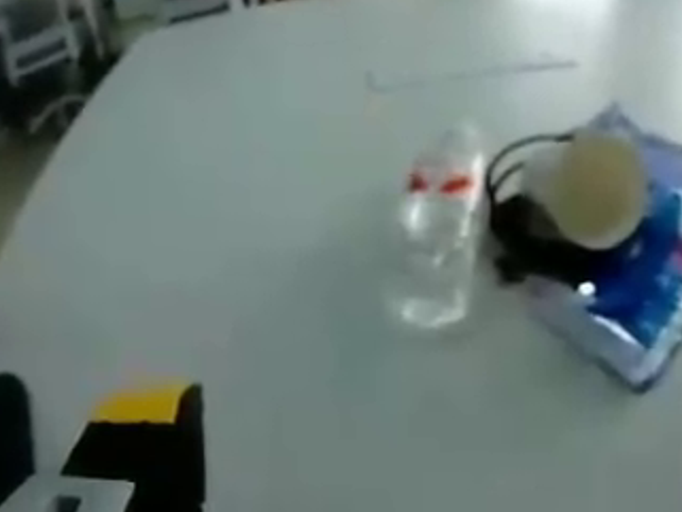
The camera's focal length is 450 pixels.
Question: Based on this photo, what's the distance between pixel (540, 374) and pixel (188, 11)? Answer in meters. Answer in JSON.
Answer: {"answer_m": 2.382}

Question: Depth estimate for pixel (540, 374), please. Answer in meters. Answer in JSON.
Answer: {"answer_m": 0.224}

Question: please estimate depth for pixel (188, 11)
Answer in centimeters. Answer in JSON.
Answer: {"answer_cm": 199.7}

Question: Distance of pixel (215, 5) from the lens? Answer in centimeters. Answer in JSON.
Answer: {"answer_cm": 199.4}

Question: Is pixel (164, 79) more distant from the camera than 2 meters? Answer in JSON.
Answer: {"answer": false}

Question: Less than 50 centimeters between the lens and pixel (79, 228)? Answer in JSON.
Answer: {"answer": true}

